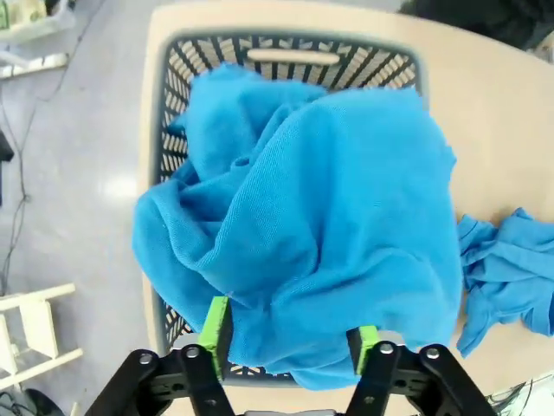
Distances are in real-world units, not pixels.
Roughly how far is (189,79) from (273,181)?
18.3 centimetres

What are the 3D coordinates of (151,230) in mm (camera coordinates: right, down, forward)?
(-66, 11, 153)

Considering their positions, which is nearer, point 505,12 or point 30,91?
point 505,12

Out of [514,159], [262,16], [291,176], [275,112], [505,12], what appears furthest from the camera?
[505,12]

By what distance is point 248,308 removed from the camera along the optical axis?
14.5cm

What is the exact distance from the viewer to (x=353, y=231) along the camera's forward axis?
0.140 m

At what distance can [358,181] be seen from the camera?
5.59 inches

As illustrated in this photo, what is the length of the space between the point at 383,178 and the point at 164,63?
0.189 m

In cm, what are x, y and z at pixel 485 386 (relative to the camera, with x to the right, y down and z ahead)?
(36.7, 31.8, 40.8)

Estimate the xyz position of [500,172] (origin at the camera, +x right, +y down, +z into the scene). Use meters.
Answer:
(0.312, -0.050, 0.364)

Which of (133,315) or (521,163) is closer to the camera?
(521,163)

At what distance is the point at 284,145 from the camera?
0.456 ft

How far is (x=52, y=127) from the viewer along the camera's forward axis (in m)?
1.171

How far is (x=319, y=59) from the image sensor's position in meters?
0.261

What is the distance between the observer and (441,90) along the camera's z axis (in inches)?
13.71

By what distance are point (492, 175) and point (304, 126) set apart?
361 mm

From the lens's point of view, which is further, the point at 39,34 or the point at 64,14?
the point at 39,34

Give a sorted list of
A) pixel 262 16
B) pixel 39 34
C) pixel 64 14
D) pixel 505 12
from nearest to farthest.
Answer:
pixel 262 16, pixel 505 12, pixel 64 14, pixel 39 34

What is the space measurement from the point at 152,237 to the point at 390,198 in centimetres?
12.0

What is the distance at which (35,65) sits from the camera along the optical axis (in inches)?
42.96

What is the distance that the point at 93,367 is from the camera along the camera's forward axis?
1298 millimetres

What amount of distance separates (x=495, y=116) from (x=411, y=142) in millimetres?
329

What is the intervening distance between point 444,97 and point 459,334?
33.9cm
